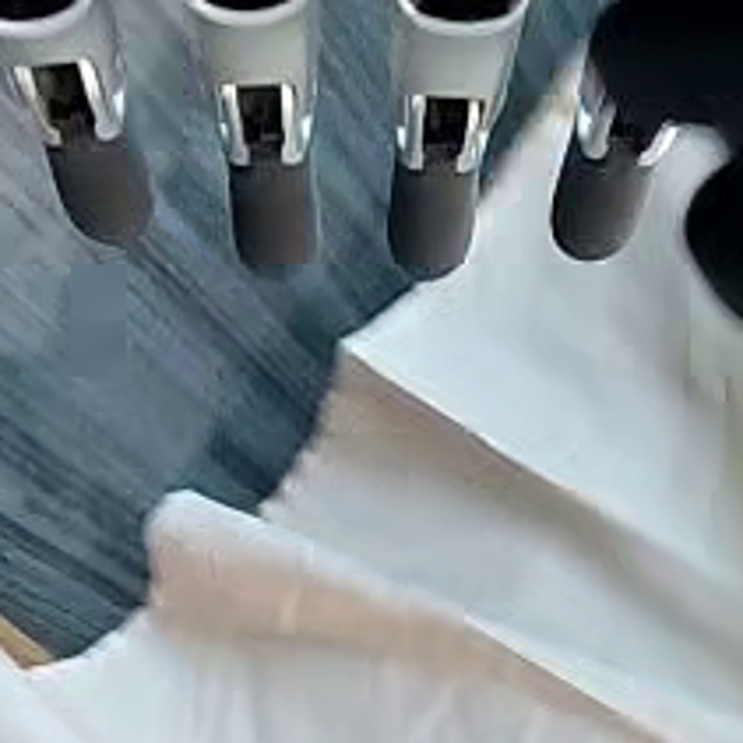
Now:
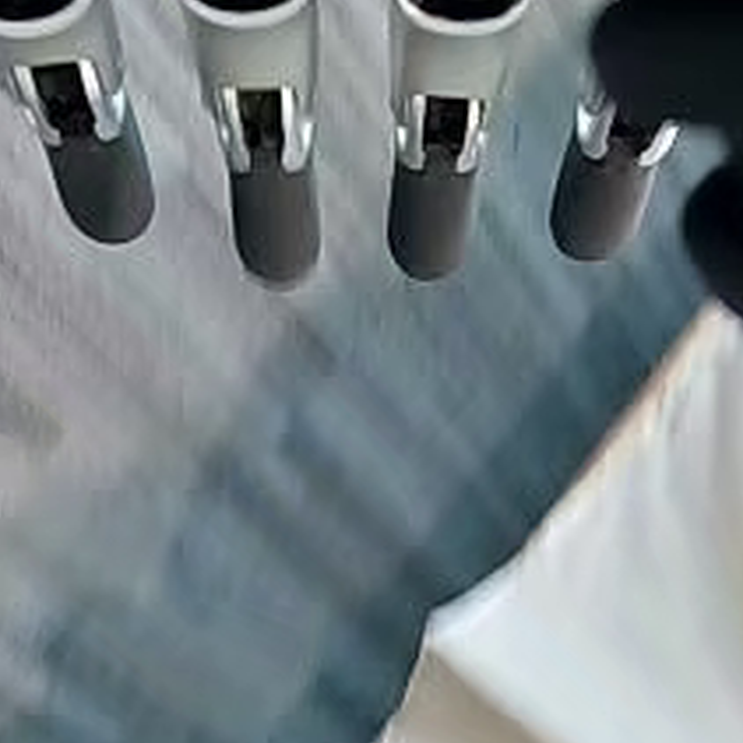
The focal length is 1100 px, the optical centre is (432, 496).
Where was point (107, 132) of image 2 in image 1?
on the gripper
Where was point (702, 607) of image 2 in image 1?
[612, 303]
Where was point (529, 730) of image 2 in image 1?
[449, 429]
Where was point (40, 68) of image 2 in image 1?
on the gripper
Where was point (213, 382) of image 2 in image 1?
hidden
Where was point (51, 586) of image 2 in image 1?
out of view
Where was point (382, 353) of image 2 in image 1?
hidden
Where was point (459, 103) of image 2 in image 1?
on the gripper
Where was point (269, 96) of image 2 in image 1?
on the gripper
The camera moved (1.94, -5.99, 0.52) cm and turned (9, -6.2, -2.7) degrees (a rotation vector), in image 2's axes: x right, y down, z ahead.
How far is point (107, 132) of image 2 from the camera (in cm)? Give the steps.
Match in image 1: it moves with the camera, so can't triangulate
Depth ≈ 14.7 cm
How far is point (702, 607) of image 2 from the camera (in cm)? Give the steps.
Match in image 1: (612, 303)
Lens distortion: small
Without the rotation = (612, 303) rotated by (-9, 6.2, 2.7) degrees = (739, 487)
Parallax in y = 487 - 607 = -120 px
Pixels from centre = 487 - 496 = -9 px
Depth = (focal length × move down - pixels from centre × move ahead) / parallax = (1100 × (-5.99) - (-9) × 0.52) / (-120) = (-6589 - (-4.68)) / (-120) = -6584.32 / (-120) = 54.9 cm
